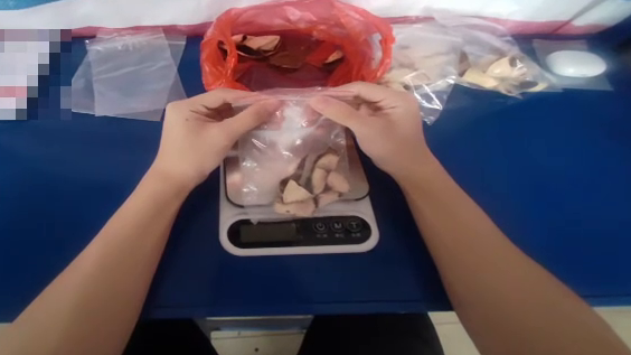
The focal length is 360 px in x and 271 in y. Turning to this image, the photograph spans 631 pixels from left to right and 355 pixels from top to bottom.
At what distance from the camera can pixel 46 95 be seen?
1.224 ft

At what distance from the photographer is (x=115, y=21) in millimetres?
364

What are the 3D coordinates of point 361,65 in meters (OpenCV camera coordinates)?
(0.053, -0.163, 0.385)

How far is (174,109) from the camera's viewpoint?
10.28 inches

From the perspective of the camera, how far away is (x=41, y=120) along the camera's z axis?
38.2 cm

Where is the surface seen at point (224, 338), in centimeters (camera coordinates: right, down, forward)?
(-22.4, 47.8, 96.1)

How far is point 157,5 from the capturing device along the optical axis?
0.357 meters

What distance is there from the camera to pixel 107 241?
0.255 metres

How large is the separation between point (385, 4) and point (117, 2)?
33.2cm

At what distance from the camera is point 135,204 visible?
26.1 centimetres

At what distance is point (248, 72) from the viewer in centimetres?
40.2

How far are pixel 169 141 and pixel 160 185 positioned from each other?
0.149ft

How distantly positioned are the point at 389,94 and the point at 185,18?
29.3 centimetres

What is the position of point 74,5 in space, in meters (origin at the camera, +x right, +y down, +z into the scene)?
(-0.286, -0.264, 0.333)

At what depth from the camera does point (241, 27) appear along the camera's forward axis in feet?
1.336
